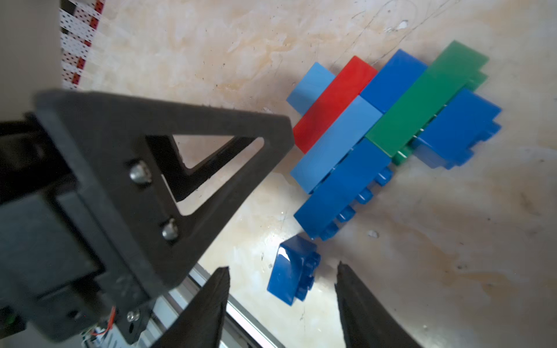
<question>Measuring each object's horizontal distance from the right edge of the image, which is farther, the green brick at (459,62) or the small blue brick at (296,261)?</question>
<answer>the small blue brick</answer>
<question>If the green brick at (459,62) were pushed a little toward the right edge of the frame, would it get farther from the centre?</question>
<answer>yes</answer>
